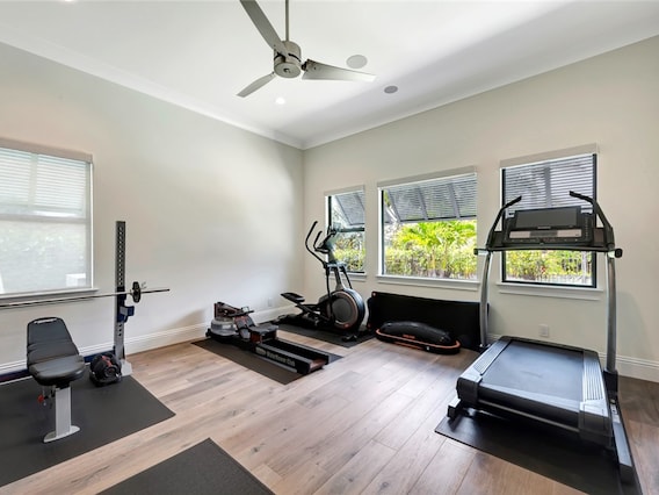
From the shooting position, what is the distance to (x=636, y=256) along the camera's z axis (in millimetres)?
3045

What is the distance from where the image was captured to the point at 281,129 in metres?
5.41

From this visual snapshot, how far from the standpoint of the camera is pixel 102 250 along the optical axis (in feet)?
11.5

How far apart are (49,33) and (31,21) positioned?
0.15 meters

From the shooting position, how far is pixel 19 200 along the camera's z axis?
301 cm

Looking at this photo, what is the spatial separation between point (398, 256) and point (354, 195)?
1.36 meters

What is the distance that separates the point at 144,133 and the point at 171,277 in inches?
73.8

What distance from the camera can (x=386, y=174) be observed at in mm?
4906

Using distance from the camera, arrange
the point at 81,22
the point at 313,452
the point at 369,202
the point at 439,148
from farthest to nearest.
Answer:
the point at 369,202
the point at 439,148
the point at 81,22
the point at 313,452

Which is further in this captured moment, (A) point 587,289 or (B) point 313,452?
(A) point 587,289

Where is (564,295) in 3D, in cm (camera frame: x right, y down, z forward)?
(256, 53, 341)

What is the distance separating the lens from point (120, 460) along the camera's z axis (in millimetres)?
1852

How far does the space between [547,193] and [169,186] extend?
470 cm

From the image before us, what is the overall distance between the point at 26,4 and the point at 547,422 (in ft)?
17.1

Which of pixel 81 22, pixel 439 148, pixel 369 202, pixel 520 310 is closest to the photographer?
pixel 81 22

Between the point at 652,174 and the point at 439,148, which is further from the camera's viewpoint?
the point at 439,148

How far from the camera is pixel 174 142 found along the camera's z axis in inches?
164

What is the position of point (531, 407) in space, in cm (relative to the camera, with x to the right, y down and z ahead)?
(135, 107, 208)

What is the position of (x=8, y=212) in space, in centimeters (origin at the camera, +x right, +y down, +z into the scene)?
(-313, -34, 295)

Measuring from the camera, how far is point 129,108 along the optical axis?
3.73m

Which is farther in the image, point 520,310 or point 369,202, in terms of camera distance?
point 369,202

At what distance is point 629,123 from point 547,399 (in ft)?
9.40

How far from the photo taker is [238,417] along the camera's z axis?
232cm
